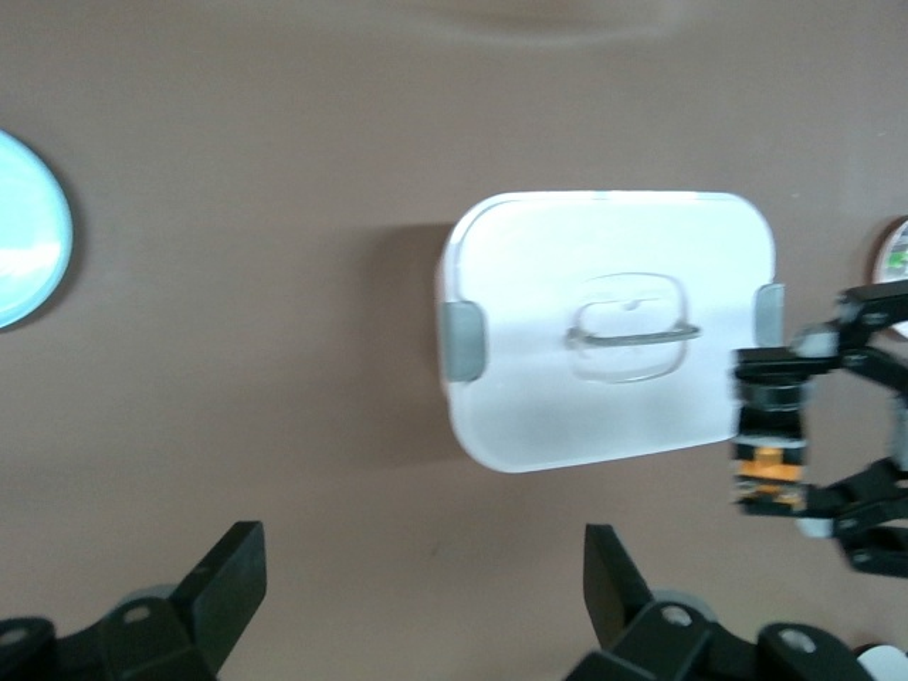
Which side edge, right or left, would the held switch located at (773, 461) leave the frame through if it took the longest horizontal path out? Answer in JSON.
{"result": "left"}

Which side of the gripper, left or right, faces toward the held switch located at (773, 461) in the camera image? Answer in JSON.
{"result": "right"}

